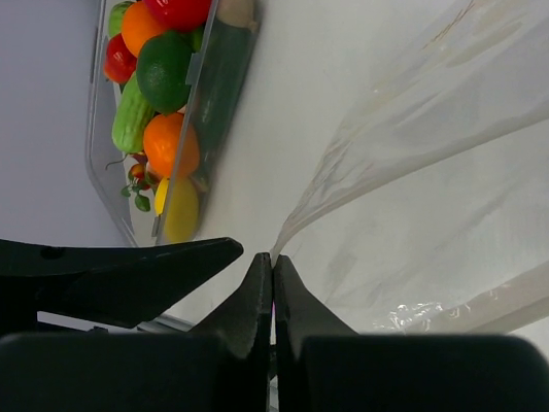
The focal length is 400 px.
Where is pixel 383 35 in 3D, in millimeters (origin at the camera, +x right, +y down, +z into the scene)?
(96, -149, 352)

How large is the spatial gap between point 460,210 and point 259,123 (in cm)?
26.8

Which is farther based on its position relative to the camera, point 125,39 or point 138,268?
point 125,39

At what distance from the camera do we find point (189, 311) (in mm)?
692

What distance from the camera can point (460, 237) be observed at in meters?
0.309

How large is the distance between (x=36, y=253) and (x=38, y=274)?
0.012 m

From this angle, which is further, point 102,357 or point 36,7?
point 36,7

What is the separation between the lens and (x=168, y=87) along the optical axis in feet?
1.408

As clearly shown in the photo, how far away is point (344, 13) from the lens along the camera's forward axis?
1.249 feet

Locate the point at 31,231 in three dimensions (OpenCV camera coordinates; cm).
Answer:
(-46.0, 4.8, 76.0)

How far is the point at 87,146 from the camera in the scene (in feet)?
2.396

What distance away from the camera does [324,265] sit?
1.390 ft

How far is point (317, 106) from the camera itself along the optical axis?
420mm

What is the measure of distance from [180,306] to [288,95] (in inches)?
17.22

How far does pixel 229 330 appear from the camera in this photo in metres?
0.079

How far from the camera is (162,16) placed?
1.433 feet

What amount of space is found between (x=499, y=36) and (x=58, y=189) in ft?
2.567

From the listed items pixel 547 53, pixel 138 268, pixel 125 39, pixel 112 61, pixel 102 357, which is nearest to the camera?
pixel 102 357

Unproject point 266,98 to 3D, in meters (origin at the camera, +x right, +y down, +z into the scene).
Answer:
(-0.010, -0.127, 0.478)

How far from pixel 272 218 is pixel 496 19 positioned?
305 mm

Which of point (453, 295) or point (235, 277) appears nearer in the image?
point (453, 295)

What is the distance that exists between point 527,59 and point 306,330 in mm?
276

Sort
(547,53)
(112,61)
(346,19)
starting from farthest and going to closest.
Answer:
1. (112,61)
2. (346,19)
3. (547,53)
